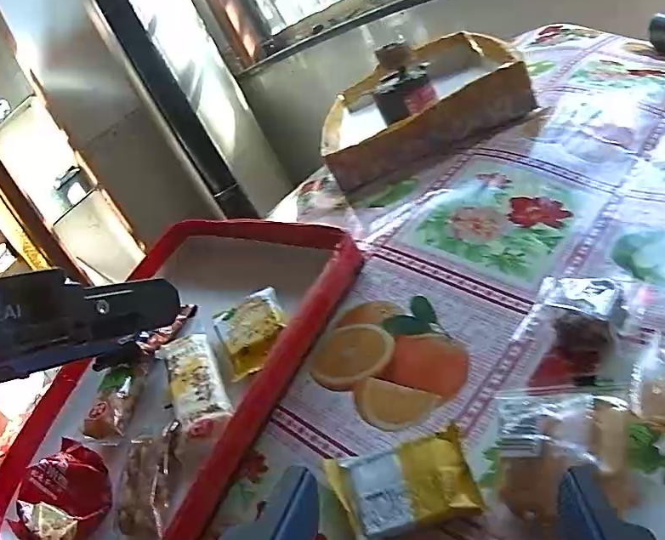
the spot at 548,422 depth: 18 centimeters
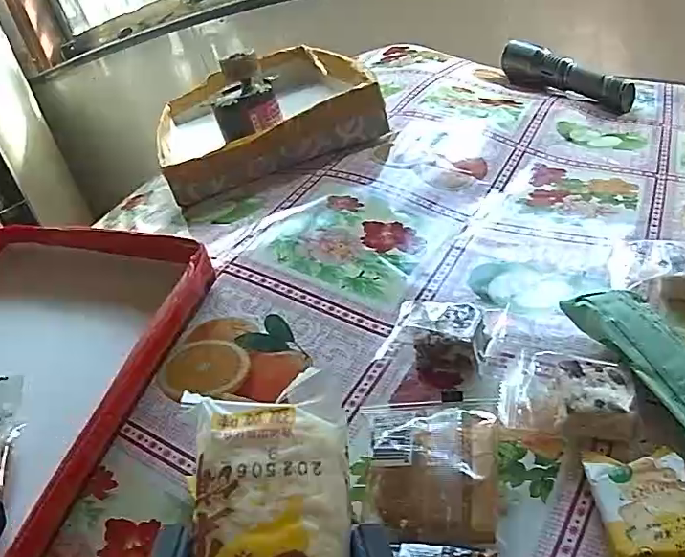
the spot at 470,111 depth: 52 centimeters
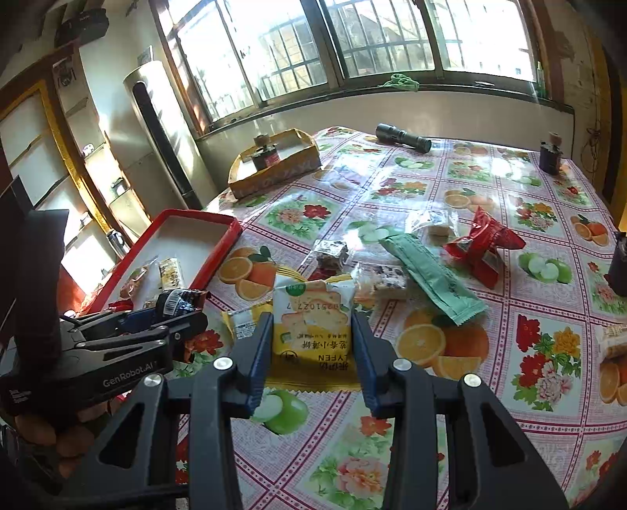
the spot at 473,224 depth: 24 centimeters
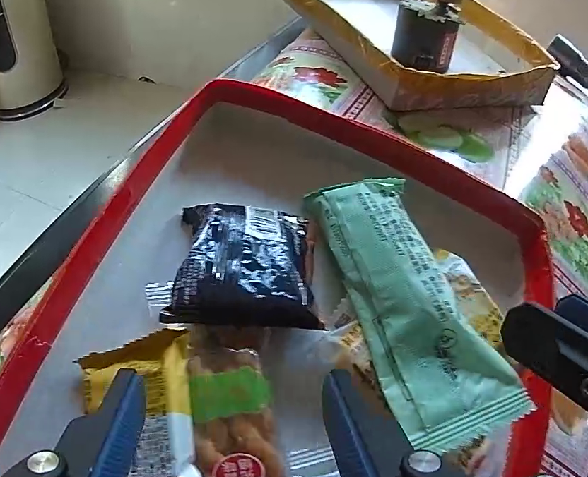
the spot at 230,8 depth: 138 centimeters
